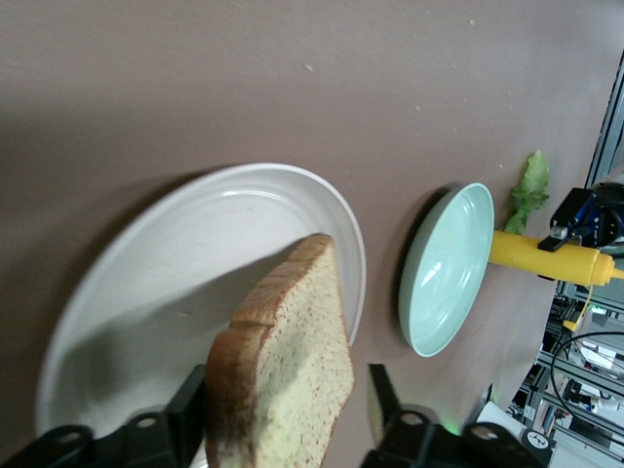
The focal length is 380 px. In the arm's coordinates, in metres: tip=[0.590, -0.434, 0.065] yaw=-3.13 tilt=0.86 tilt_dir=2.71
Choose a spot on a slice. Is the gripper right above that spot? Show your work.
Slice: pixel (278, 368)
Going straight down, the gripper lands at: (288, 378)
Gap right in the picture ≈ -0.005 m
Gap up in the picture ≈ 0.011 m
Picture right, in the arm's axes = (cos(yaw), sin(yaw)) = (cos(-3.13), sin(-3.13)) = (-1.000, -0.012)
Picture up, in the arm's axes = (-sin(yaw), cos(yaw)) = (0.012, -1.000)
Move = gap right × picture right + gap up × picture up = -0.005 × (-1.000, -0.012) + 0.011 × (0.012, -1.000) = (0.005, -0.011) m
Target = tip + move = (0.590, -0.434) + (0.005, -0.011) = (0.595, -0.445) m
Length of the move = √(0.005² + (-0.011)²) = 0.012 m
Lined up (within 0.02 m)? 0.012 < 0.02, so yes
